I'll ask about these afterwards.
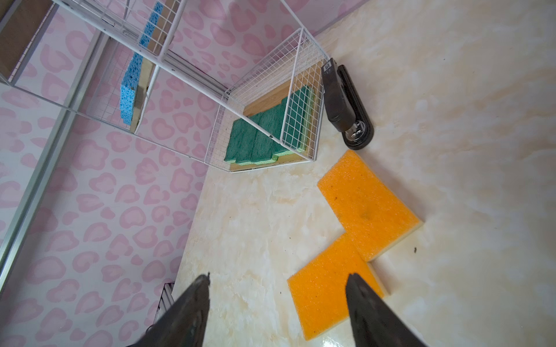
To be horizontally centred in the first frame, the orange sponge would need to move left.
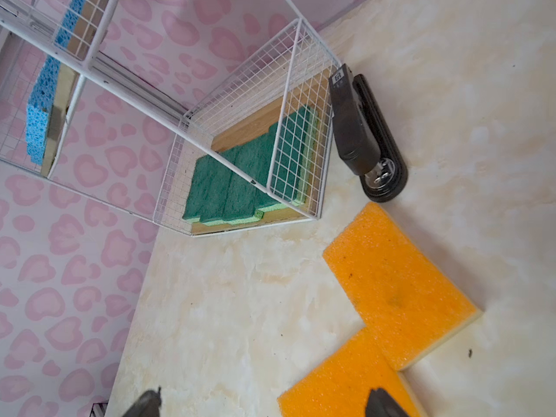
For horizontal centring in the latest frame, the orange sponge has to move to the left.
